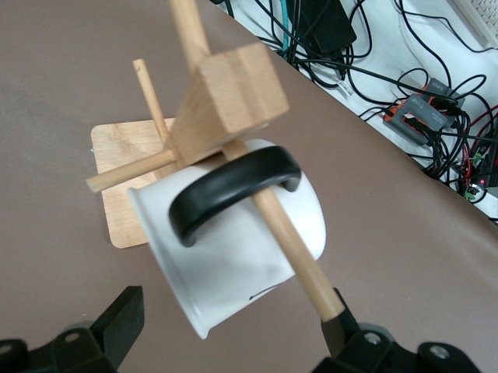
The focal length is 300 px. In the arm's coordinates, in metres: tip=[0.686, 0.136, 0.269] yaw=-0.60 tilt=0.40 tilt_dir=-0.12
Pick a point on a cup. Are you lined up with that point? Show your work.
Cup: pixel (233, 249)
Going straight down, the gripper lands at: (232, 303)
Gap right in the picture ≈ -0.006 m
Gap up in the picture ≈ 0.031 m
Picture right, in the arm's axes = (cos(yaw), sin(yaw)) = (cos(-0.60), sin(-0.60)) = (0.825, -0.565)
Picture up, in the arm's axes = (-sin(yaw), cos(yaw)) = (0.565, 0.825)
Move = gap right × picture right + gap up × picture up = -0.006 × (0.825, -0.565) + 0.031 × (0.565, 0.825) = (0.013, 0.029) m
New position = tip + move = (0.686, 0.136) + (0.013, 0.029) = (0.699, 0.165) m
Length of the move = √(0.013² + 0.029²) = 0.032 m
Lined up (within 0.02 m)? 0.032 ≥ 0.02, so no
